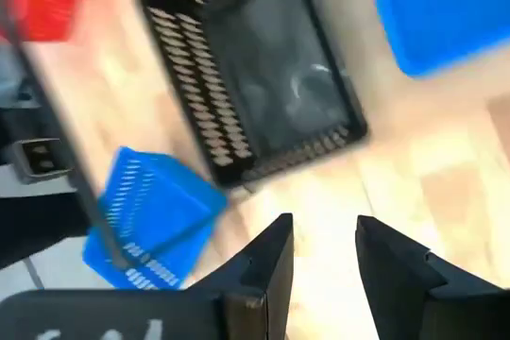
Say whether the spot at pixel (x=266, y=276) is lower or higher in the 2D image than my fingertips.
lower
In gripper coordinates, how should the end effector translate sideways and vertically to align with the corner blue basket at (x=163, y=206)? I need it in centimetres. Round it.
16cm to the left; 10cm down
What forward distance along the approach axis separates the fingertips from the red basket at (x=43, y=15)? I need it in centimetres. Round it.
about 25cm
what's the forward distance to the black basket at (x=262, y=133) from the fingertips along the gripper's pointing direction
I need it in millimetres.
about 180mm
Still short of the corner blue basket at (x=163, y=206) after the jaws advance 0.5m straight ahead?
no
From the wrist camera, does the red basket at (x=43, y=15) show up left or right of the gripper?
left
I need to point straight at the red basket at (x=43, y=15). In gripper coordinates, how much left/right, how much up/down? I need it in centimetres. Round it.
27cm to the left; 10cm up
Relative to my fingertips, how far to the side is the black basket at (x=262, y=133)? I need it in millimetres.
44mm to the left
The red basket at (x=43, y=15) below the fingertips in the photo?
no
